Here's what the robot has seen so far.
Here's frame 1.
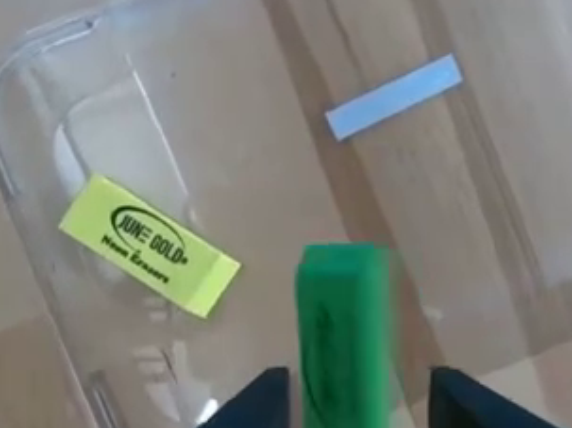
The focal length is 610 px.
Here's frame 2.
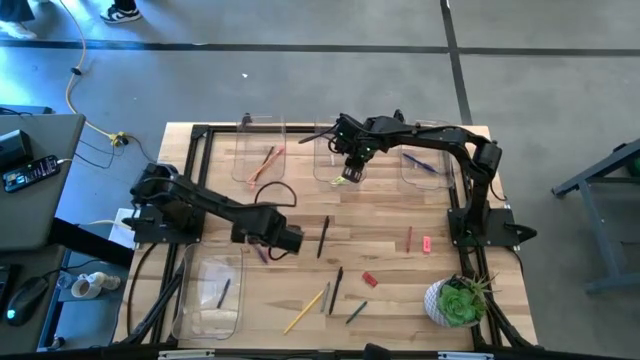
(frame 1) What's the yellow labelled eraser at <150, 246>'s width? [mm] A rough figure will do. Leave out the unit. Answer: 20
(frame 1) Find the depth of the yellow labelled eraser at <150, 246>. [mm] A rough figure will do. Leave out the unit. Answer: 181
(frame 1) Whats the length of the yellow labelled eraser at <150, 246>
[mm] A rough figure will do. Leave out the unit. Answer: 51
